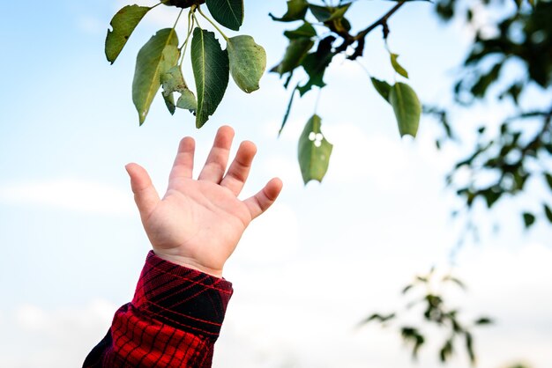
Q1. How far does the shirt cuff at x=182, y=297 lie from the point of view of this shot? Answer in a sentence.
A1. That's 93.4 cm.

Q2. How long is the green leaf at x=208, y=73 physically? Tell me briefly.
A2. Looks like 6.1 cm.

Q3. What distance separates the green leaf at x=208, y=73 from the shirt cuff at x=182, y=297? Tell me briefly.
A3. Somewhere around 30.7 cm.

Q4. What's your best estimate of how long the shirt cuff at x=182, y=297 is? Tell me briefly.
A4. Estimated 8.1 cm.

